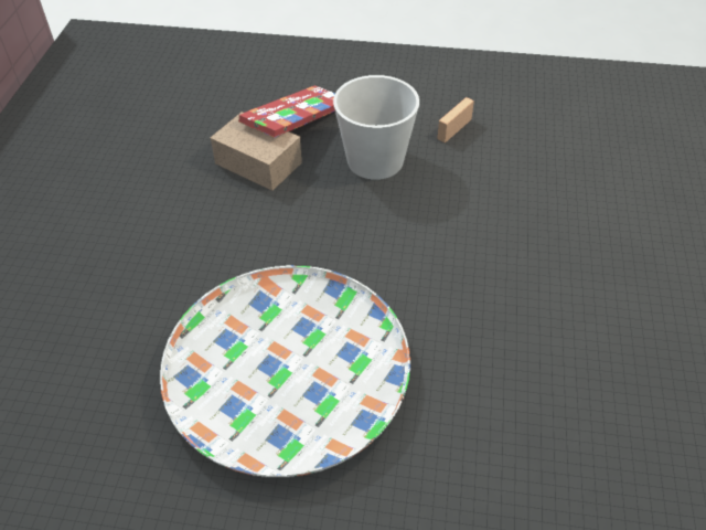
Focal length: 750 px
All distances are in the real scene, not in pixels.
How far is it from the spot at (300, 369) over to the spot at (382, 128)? around 26.1 centimetres
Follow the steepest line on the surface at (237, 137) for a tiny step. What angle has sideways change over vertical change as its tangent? around 90 degrees
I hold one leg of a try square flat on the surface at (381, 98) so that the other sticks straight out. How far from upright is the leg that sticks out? around 80 degrees
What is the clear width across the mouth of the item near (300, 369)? around 21.2 centimetres
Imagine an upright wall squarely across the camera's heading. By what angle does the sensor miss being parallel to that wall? around 49 degrees
